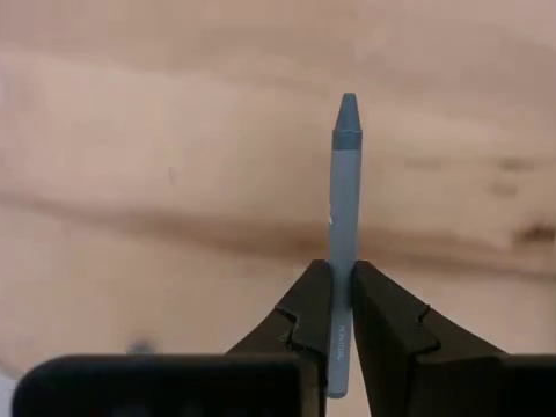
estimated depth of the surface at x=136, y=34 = 12.0 cm
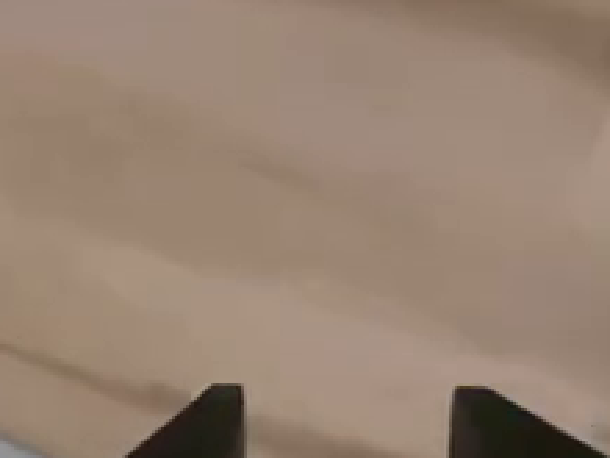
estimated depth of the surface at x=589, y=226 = 21.5 cm
